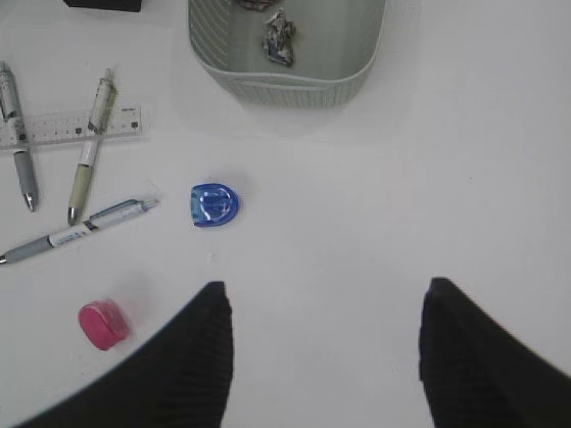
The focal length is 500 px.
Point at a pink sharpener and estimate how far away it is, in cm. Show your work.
Pixel: (101, 323)
Opposite edges: (91, 302), (117, 344)
Span in pixels = √((117 - 91)² + (344 - 302)²) = 49 px
Actual span ≈ 3.9 cm
Depth = focal length · actual span / span in pixels = 500 · 3.9 / 49 = 39.8 cm
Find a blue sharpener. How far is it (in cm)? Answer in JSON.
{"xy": [212, 204], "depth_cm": 43.7}
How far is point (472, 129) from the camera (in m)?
0.466
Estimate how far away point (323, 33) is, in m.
0.485
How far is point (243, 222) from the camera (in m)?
0.451
